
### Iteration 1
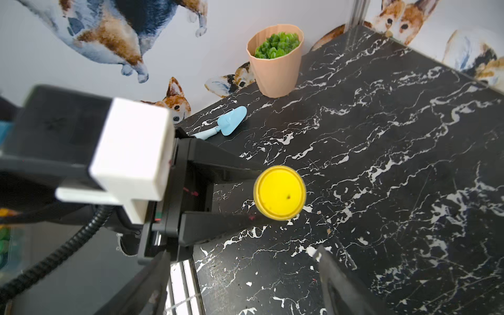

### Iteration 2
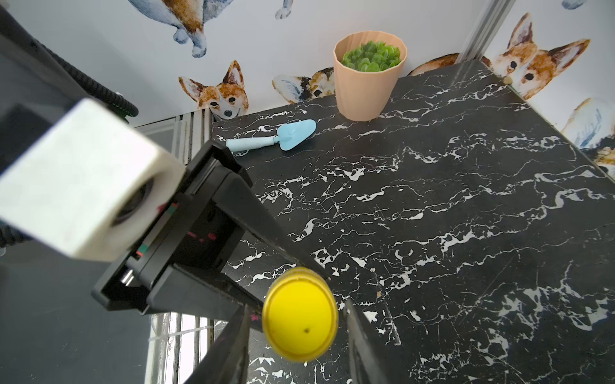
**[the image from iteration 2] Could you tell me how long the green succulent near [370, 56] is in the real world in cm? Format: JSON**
{"answer_cm": 10.4}

